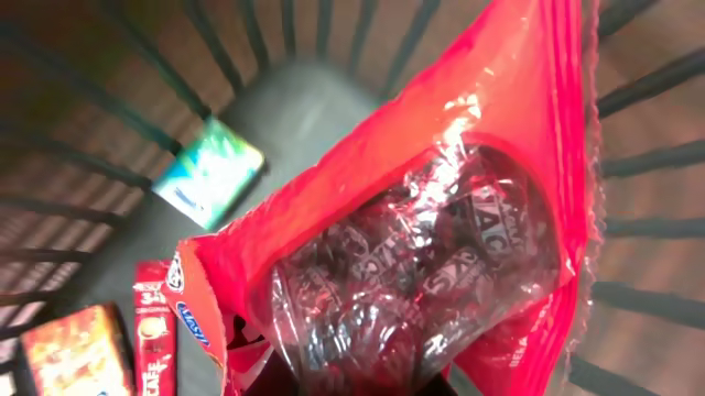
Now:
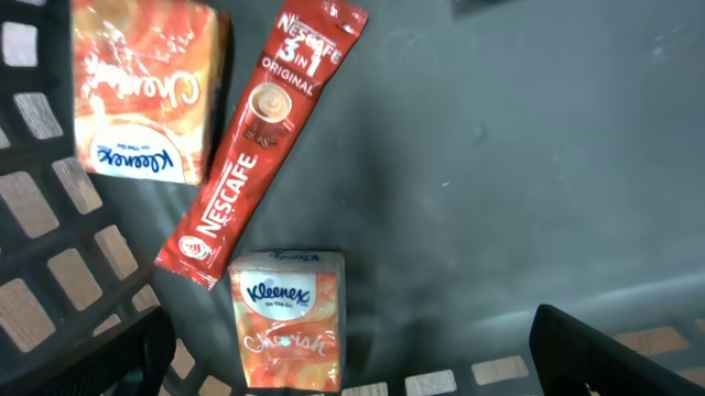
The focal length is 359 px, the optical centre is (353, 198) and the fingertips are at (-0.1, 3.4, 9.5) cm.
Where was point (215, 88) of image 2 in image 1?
[118, 339]
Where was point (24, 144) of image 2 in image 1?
out of view
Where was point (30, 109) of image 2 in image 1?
out of view
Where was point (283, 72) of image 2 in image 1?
[149, 309]
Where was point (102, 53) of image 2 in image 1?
[49, 361]
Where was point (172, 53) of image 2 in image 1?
[85, 338]
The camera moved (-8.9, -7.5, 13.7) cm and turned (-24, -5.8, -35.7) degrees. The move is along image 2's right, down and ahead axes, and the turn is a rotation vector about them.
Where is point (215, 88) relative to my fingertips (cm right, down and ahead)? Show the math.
Match in image 1: (118, 339)
Lens distortion: too large to triangulate
Depth ≈ 14.9 cm
Right of the camera = (x - centre x) · depth / focal length = (215 - 353) · 14.9 / 359 = -5.7 cm
Down from the camera = (y - centre y) · depth / focal length = (88 - 198) · 14.9 / 359 = -4.6 cm
Offset = (right, down, depth) - fingertips = (-5.7, -4.6, 14.9) - (-0.1, 3.4, 9.5) = (-5.6, -8.0, 5.4) cm
Between the fingers? no
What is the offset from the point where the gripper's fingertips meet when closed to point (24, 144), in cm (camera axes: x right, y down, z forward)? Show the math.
Match in image 1: out of view, so can't triangulate
Depth ≈ 14.1 cm
Right of the camera ≈ -13.1 cm
Down from the camera ≈ -2.2 cm
Offset = (right, down, depth) - fingertips = (-13.1, -2.2, 14.1) - (-0.1, 3.4, 9.5) = (-13.0, -5.6, 4.6) cm
Between the fingers? no
